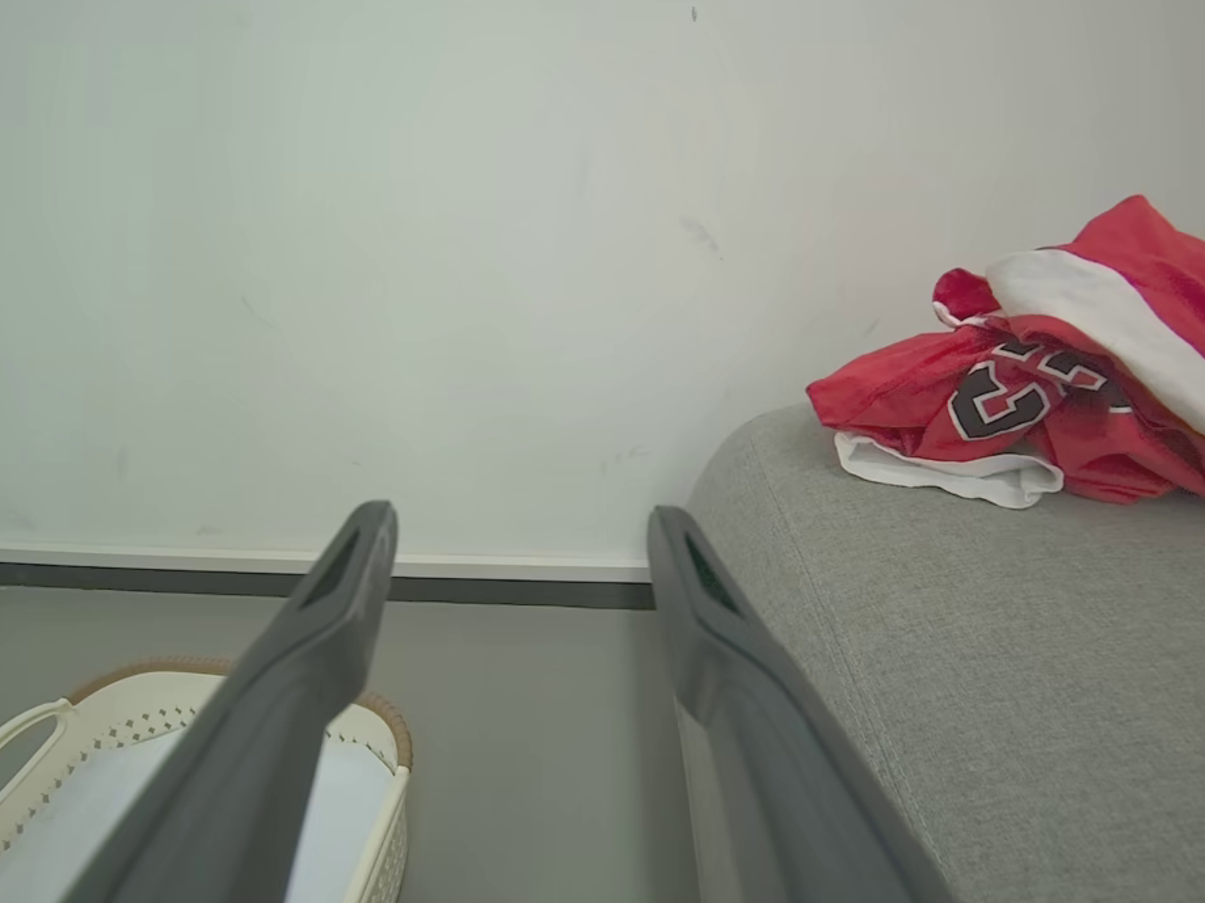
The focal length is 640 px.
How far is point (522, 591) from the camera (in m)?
0.781
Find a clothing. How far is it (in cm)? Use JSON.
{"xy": [1108, 365], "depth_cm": 27.2}
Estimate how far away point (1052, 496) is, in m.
0.319
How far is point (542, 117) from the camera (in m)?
0.516
